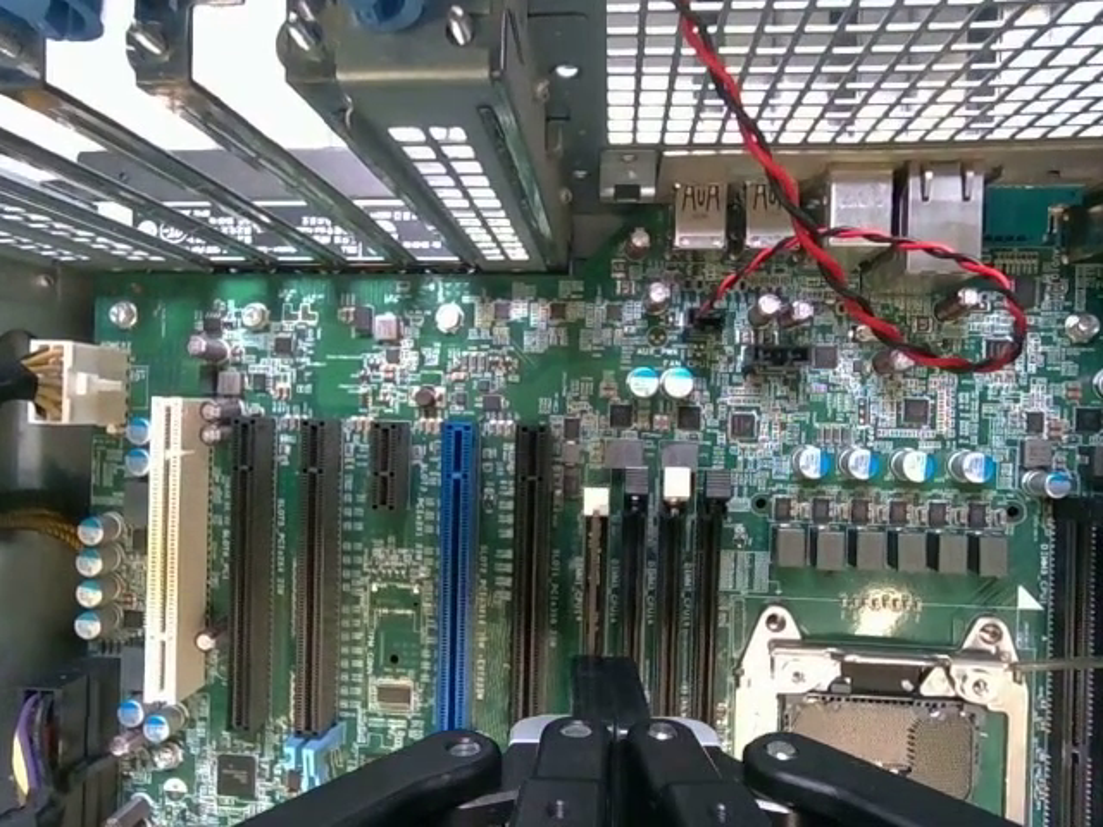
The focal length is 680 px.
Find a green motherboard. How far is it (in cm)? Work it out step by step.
Location: (423, 412)
Endpoints: (207, 506), (1052, 506)
Size in pixels = 1052 − 207 = 845 px
Real size ≈ 23.9 cm
Depth = focal length × real size ÷ size in pixels = 680 × 23.9 ÷ 845 = 19.2 cm
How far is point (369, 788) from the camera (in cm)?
8.9
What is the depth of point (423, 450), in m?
0.197
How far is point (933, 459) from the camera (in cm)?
18.4
